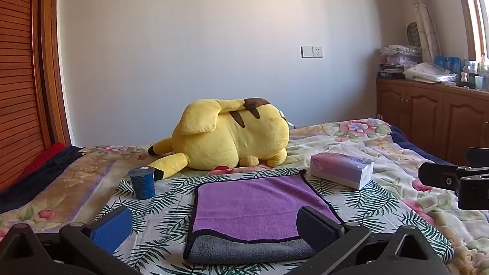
(1) What is the direct line distance between the yellow plush toy at [216, 133] and the purple towel at [241, 222]? In centimetres, please. Round it. Use a full sentence.
Solution: The distance of the yellow plush toy at [216, 133] from the purple towel at [241, 222] is about 37 centimeters.
(2) How wide do my fingers need to spread to hold the blue cup at [141, 177]? In centimetres, please. Round it. Tell me briefly.
Solution: The width of the blue cup at [141, 177] is 5 centimeters.
(3) Please estimate the real-world length of the blue cup at [141, 177], taking its longest visible dimension. In centimetres, please. Round it. Use a full sentence.
Solution: Judging from the image, the blue cup at [141, 177] is about 8 centimeters long.
(4) From where this photo was taken, how far away is the blue cup at [141, 177]? In centimetres, please. Round it. Use a full sentence.
Solution: Along the camera's viewing axis, the blue cup at [141, 177] is 59 centimeters out.
(5) Okay, the yellow plush toy at [216, 133] versus the purple towel at [241, 222]: which one's closer to the camera? Use a full sentence.
Solution: Of the yellow plush toy at [216, 133] and the purple towel at [241, 222], nearest the camera position is the purple towel.
